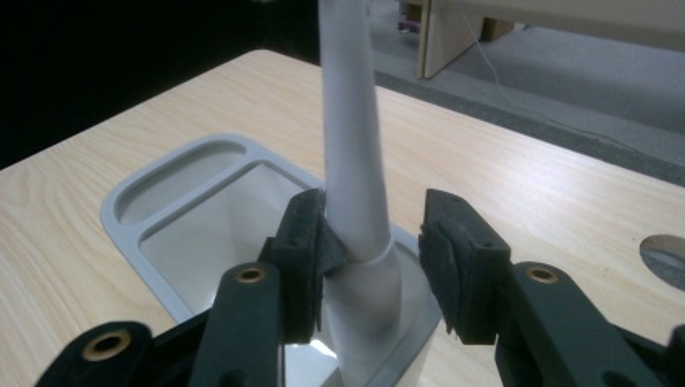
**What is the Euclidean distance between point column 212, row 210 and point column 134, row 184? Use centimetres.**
3.7cm

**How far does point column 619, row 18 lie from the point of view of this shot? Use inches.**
46.9in

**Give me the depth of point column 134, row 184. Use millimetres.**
164mm

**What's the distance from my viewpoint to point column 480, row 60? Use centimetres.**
187.8cm

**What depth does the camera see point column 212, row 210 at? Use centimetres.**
17.1cm

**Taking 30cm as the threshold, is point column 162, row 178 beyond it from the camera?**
nope

